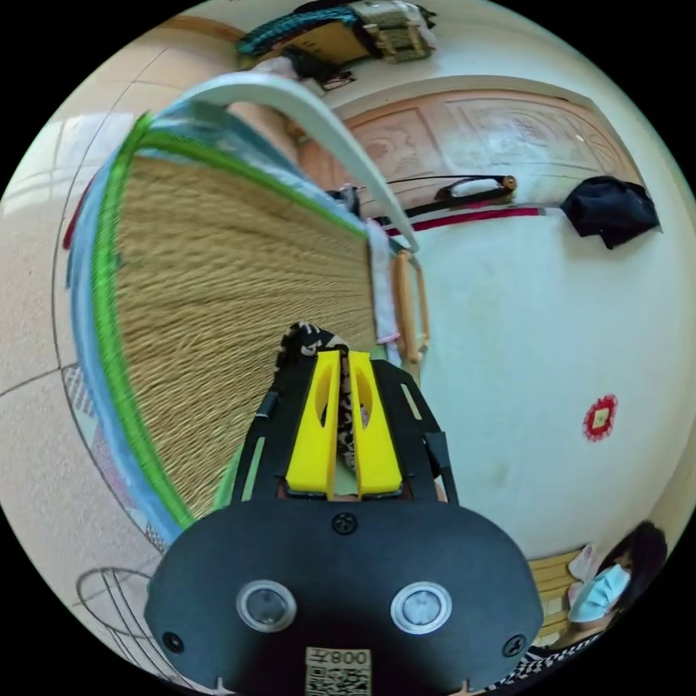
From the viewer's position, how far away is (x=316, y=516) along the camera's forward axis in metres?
0.05

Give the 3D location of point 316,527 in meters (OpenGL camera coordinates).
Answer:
(-0.008, -0.046, -0.043)

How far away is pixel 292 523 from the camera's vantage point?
4.4 centimetres

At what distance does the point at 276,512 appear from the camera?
0.05m

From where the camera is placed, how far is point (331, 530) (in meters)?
0.04

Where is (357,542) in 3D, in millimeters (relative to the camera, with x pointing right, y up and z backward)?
(2, -48, -40)

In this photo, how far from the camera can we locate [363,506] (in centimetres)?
4.9

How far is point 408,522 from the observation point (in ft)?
0.14

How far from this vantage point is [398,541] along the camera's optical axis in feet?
0.13

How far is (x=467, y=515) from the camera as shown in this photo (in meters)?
0.04

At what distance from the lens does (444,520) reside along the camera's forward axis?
0.04 meters
